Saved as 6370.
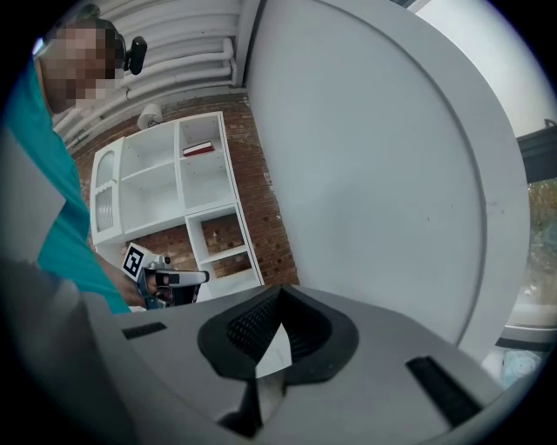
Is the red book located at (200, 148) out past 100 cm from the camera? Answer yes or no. No.
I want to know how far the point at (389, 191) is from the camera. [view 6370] From the lens, the point at (389, 191) is about 27.2 cm away.
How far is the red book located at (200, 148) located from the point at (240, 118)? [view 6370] As the crow flies, the red book located at (200, 148) to the point at (240, 118) is 71.7 cm.
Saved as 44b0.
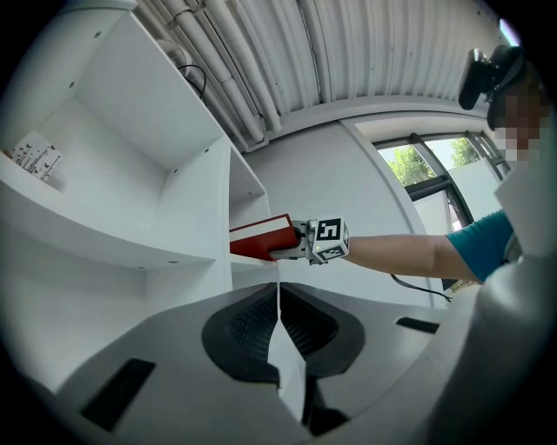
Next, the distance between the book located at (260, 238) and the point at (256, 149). As the crow flies, the book located at (260, 238) to the point at (256, 149) is 118.8 cm.
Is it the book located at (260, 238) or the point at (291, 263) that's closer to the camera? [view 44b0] Of the book located at (260, 238) and the point at (291, 263), the lower depth value goes to the book located at (260, 238).
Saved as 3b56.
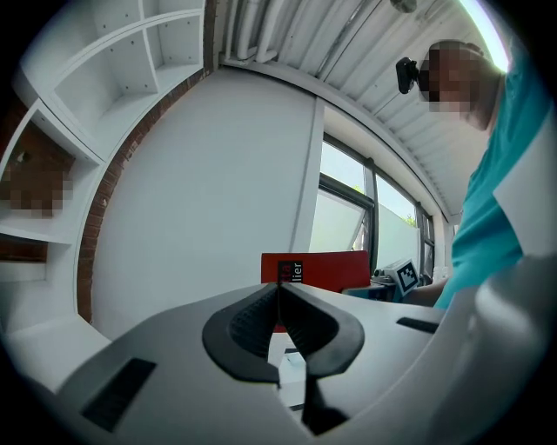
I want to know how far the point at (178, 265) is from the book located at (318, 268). The point at (178, 265) and the book located at (318, 268) sit about 59.0 cm from each other.
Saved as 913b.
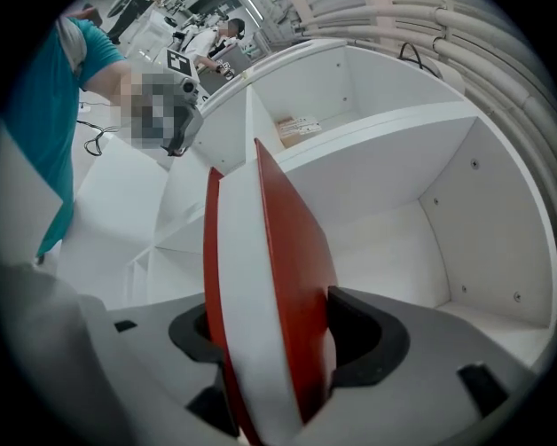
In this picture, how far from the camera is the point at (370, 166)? The camera sees the point at (370, 166) at a depth of 12.8 cm.
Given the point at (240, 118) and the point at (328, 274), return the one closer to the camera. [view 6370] The nearer to the camera, of the point at (240, 118) and the point at (328, 274), is the point at (328, 274).
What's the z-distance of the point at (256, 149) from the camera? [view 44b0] The depth of the point at (256, 149) is 120.0 cm.
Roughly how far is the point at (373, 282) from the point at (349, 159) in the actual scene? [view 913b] The point at (373, 282) and the point at (349, 159) sit about 26.4 cm from each other.
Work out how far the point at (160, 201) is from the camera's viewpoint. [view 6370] Measured from the camera, the point at (160, 201) is 73.1 cm away.
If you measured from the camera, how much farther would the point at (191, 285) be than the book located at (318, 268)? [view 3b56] Behind the book located at (318, 268), at a greater camera distance, sits the point at (191, 285), by 22.7 cm.
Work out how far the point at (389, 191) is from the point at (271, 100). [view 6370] The vector from the point at (389, 191) to the point at (271, 100) has a length of 87.3 cm.
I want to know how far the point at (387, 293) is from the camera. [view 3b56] The picture puts the point at (387, 293) at a depth of 20.8 cm.
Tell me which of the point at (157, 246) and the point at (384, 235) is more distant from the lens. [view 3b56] When the point at (157, 246) and the point at (384, 235) are compared by camera distance, the farther is the point at (384, 235).
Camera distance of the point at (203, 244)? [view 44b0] Measured from the camera, the point at (203, 244) is 19.5 cm away.
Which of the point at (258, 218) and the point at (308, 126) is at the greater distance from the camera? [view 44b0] Of the point at (258, 218) and the point at (308, 126), the more distant from the viewpoint is the point at (308, 126).
